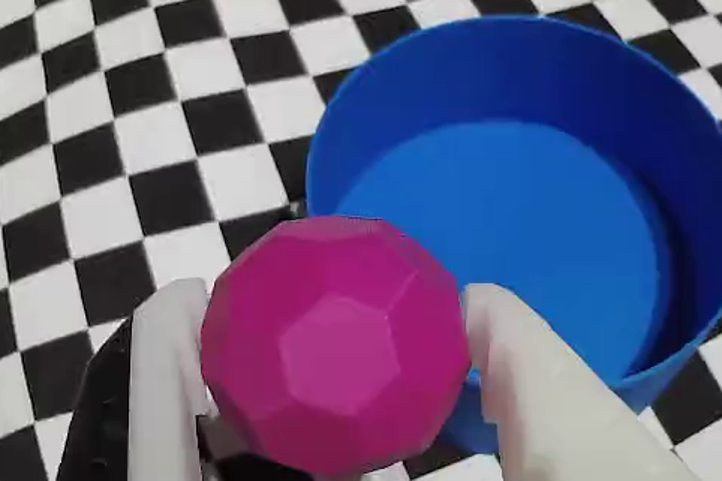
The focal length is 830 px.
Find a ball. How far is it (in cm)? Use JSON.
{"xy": [334, 340], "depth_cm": 10.0}
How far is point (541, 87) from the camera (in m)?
0.221
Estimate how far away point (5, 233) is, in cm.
20.4
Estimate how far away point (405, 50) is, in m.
0.199
